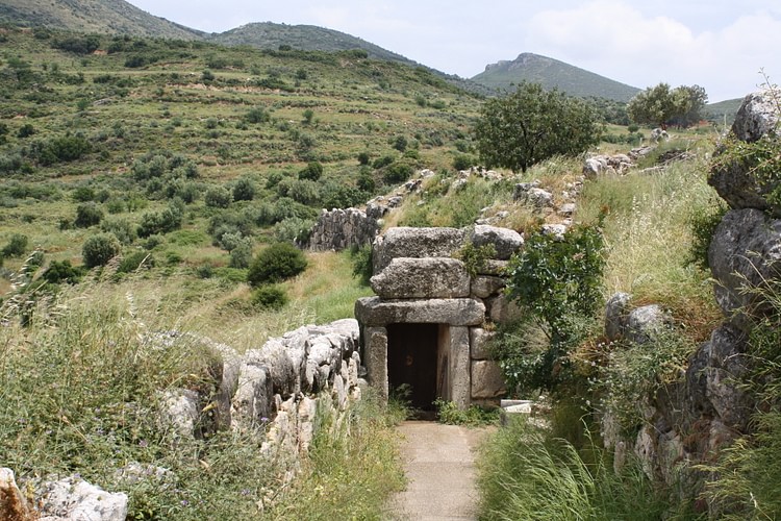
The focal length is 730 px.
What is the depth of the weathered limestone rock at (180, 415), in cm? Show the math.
Edge pixels: (181, 388), (181, 434)
Physical span ≈ 23.4 cm
Span in the image = 434 − 388 = 46 px
Depth = focal length × physical span / span in the image = 730 × 23.4 / 46 = 371.3 cm
